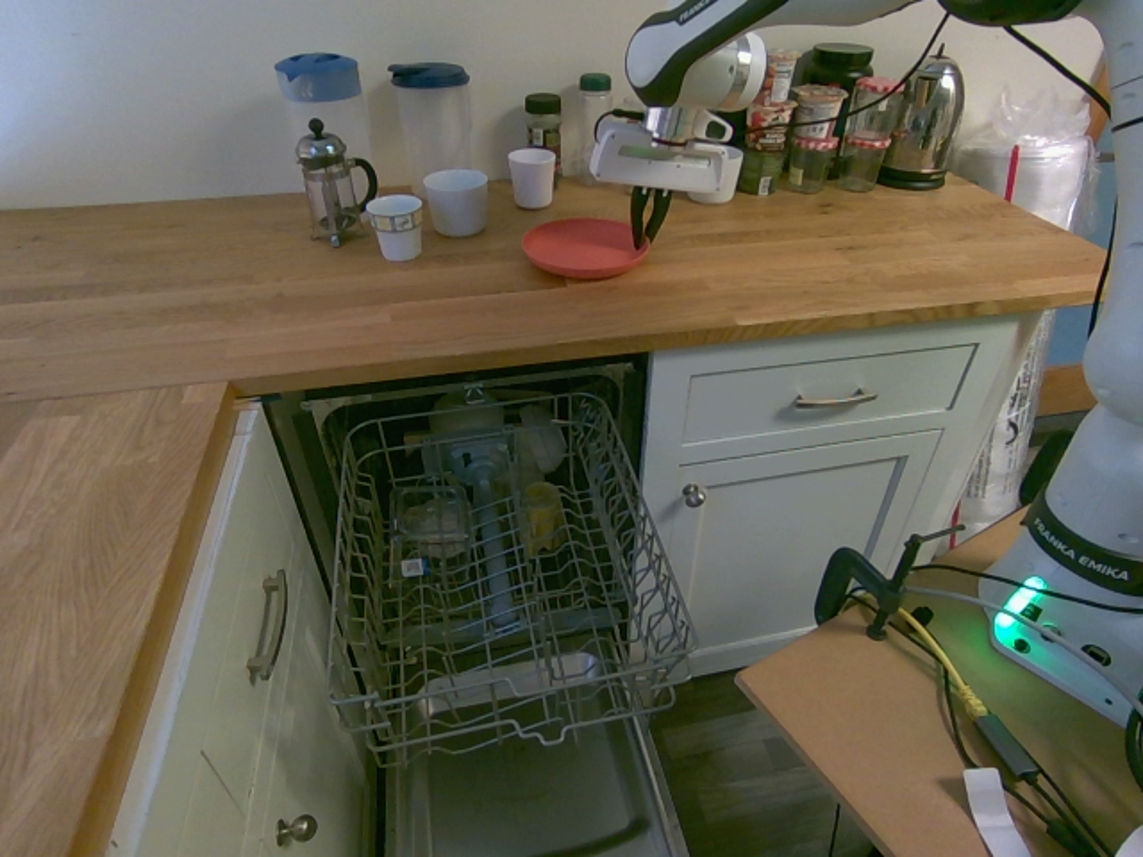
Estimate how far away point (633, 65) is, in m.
0.825
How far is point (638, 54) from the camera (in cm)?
81.4
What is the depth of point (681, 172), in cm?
101.7
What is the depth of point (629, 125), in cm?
97.8
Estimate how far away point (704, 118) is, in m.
0.958
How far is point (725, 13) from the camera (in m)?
0.718
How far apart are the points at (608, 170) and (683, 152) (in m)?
0.111
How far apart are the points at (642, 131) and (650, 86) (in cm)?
15.9
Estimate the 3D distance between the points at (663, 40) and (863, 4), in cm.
21.6
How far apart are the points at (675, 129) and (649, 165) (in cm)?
6.6
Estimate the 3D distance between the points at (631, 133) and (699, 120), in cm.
9.3
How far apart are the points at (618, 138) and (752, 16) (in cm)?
29.7
